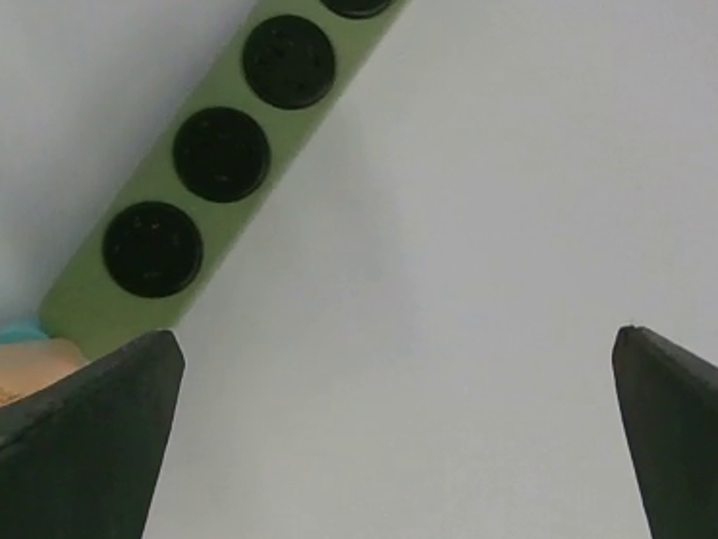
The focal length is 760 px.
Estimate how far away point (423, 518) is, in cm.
34.1
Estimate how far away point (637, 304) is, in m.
0.356
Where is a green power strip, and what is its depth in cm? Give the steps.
Location: (174, 221)
Opposite edges: (215, 64), (311, 133)
Size in the image = sqrt((311 - 215)^2 + (133 - 64)^2) = 118 px
True size: about 4.5 cm
Distance = focal length * true size / size in the image = 760 * 4.5 / 118 = 29.0 cm
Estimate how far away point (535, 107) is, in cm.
34.3
